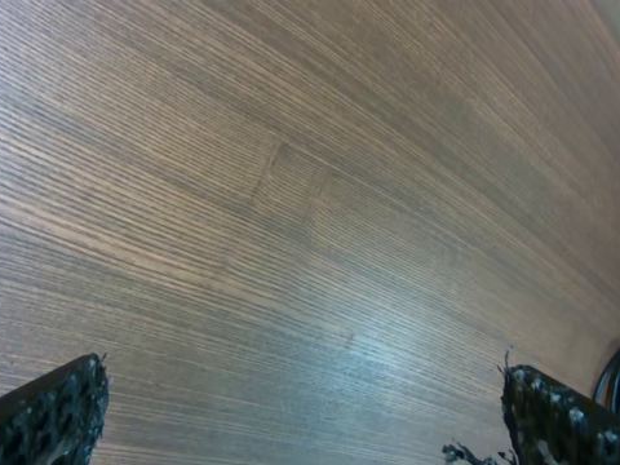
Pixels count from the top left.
the spot at (323, 432) distance from viewpoint (m): 0.28
range to the spot at (182, 273) (m): 0.22
the spot at (185, 32) z-depth (m): 0.22
distance camera to the spot at (76, 381) (m): 0.08
the spot at (377, 435) distance from viewpoint (m): 0.30
range to the spot at (468, 195) (m): 0.33
point-to-point distance the spot at (377, 435)–the spot at (435, 404) (m): 0.06
